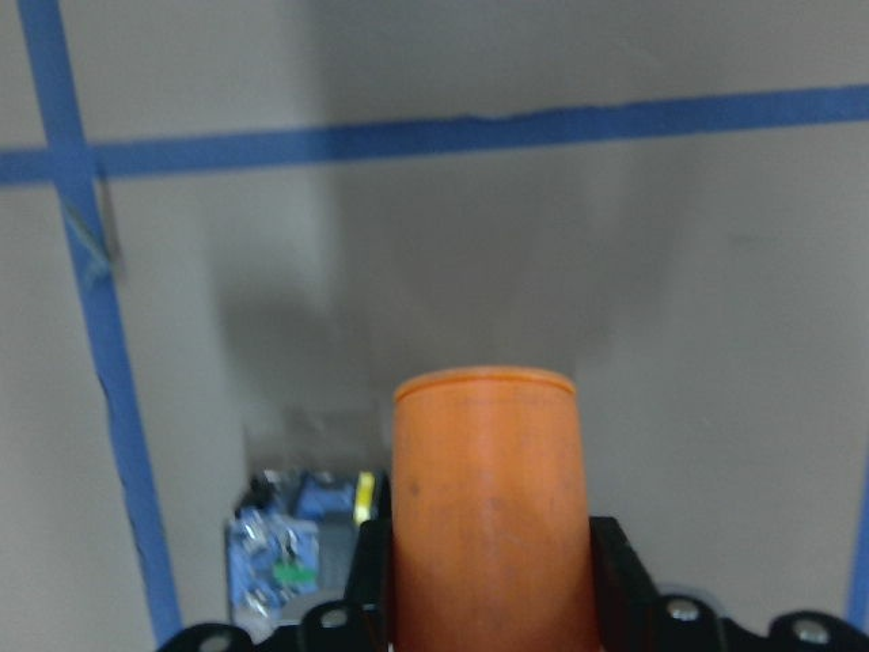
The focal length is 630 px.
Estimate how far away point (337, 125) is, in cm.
17.0
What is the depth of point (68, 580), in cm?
20.0
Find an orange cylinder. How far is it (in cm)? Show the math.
Location: (490, 505)
Endpoints: (394, 510), (587, 508)
Size in the image = √((587 − 394)² + (510 − 508)²) = 193 px
Physical size ≈ 4.3 cm
Distance = focal length × physical size ÷ size in the image = 630 × 4.3 ÷ 193 = 14.0 cm
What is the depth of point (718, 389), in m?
0.20
